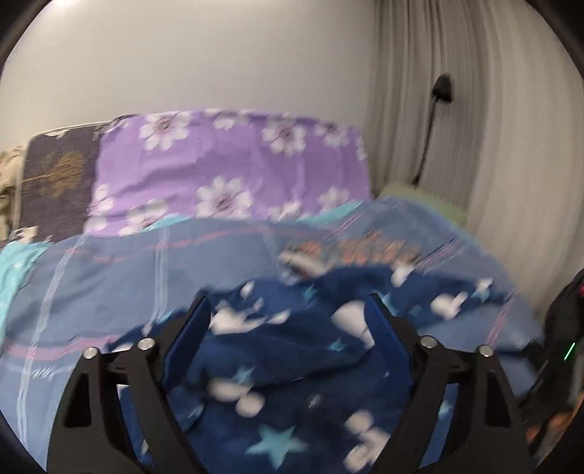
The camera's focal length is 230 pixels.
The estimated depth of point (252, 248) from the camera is 593 millimetres.
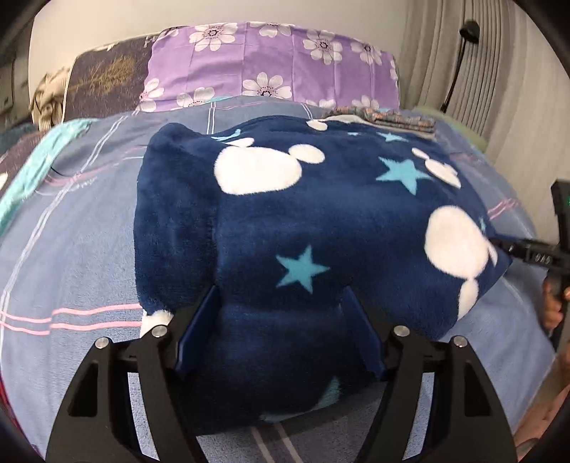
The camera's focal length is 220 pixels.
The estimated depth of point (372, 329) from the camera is 73 millimetres.
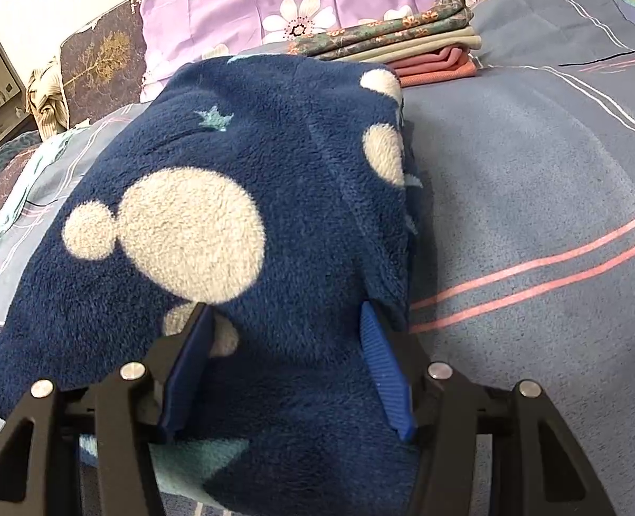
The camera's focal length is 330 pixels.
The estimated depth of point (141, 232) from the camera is 123 millimetres.
